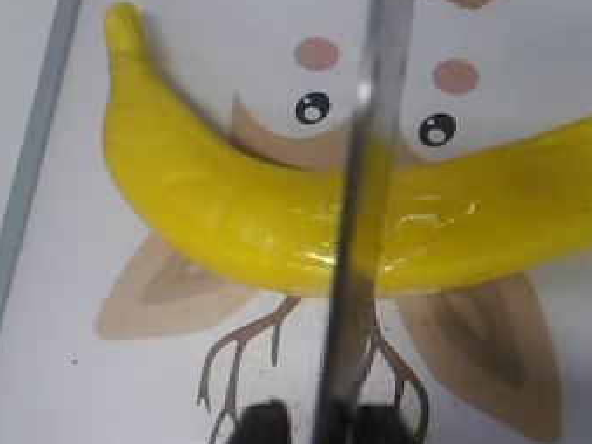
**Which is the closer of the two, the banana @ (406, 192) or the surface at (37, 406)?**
the banana @ (406, 192)

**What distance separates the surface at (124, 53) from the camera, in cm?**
25.2 centimetres

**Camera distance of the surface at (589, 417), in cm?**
24.0 centimetres

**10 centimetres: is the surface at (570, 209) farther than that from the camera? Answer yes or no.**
yes

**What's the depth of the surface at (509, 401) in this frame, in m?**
0.244 metres

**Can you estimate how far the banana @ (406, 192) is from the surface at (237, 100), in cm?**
7.3 centimetres

